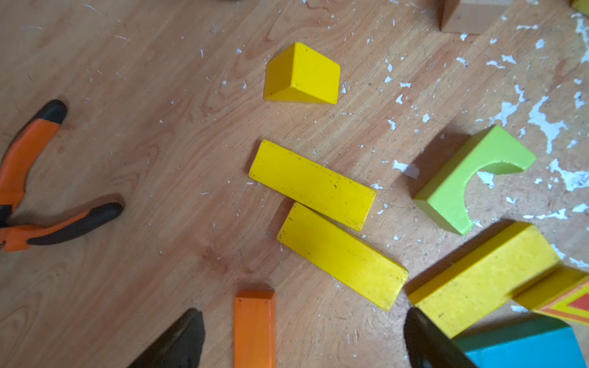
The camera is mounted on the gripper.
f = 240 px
### Which sits further from the lens, the orange bar at (x=254, y=347) or the surface at (x=25, y=229)?
surface at (x=25, y=229)

### Tell me the distance from the viewpoint to the yellow wedge at (x=302, y=73). Give it in cm.
16.5

### Q: distance between the red-edged triangle at (x=583, y=303) and the thicker yellow bar at (x=483, y=276)? Give it in cm.
4.7

### Estimate the camera's range to the red-edged triangle at (x=583, y=303). Give it in cm.
13.1

### Which is at a greater distance from the camera, the blue block at (x=524, y=355) or the surface at (x=66, y=198)?
surface at (x=66, y=198)

